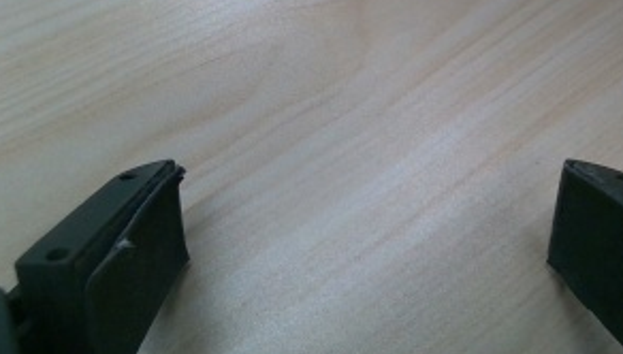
### Find the real distance, not the image one, between pixel (x=84, y=165) and pixel (x=478, y=9).
About 5 inches.

### does pixel (x=568, y=77) exceed 9.1 inches in distance from the camera
No.

### Find the depth of pixel (x=52, y=212).
About 4 inches.

### How far is pixel (x=478, y=9) from me, looking through this camera?
About 5 inches.

### Does pixel (x=122, y=37) lie beyond 2 inches of the camera?
Yes.

### Say the depth of pixel (x=84, y=165).
About 4 inches.

